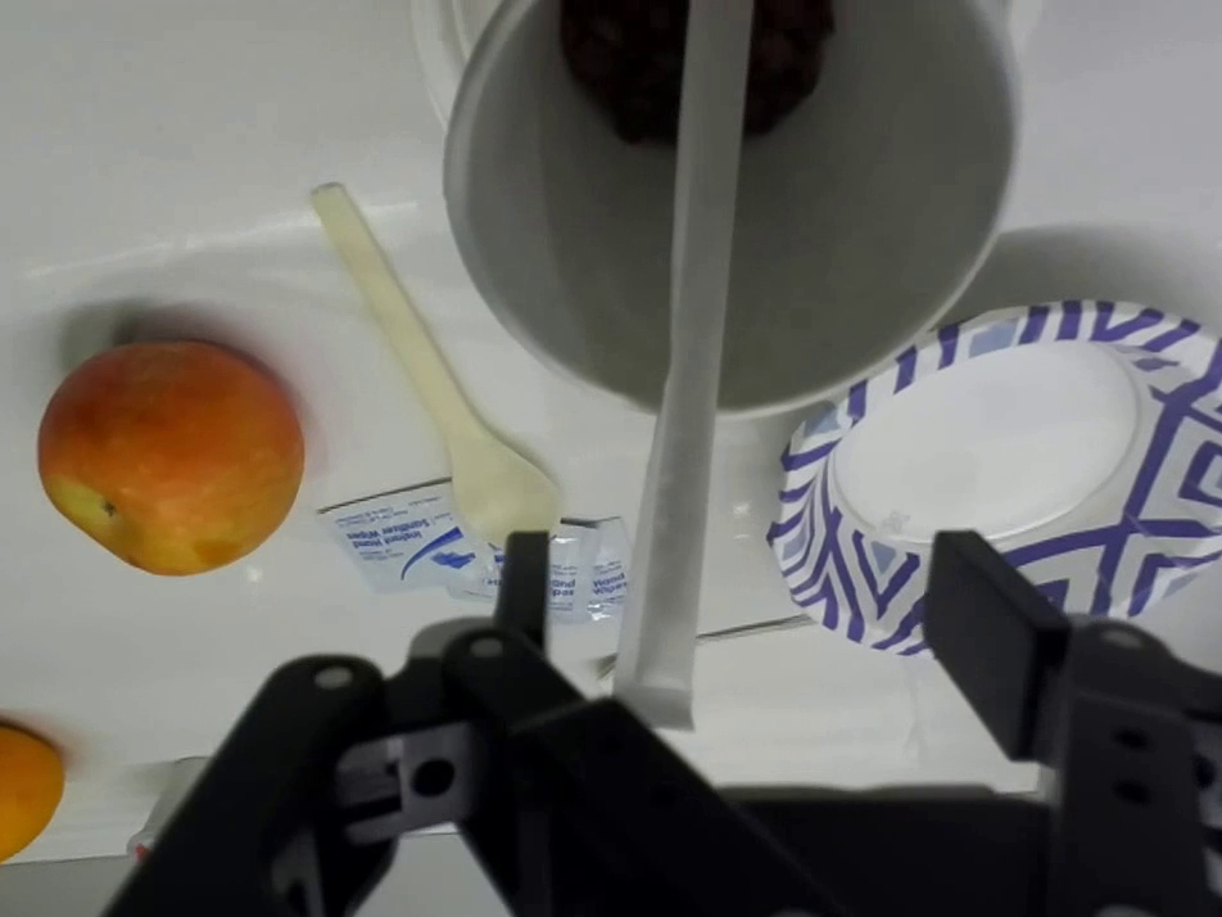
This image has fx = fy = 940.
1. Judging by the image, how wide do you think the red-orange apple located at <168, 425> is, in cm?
7.4
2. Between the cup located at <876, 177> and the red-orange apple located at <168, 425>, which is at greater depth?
red-orange apple
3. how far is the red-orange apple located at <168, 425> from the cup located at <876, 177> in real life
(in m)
0.198
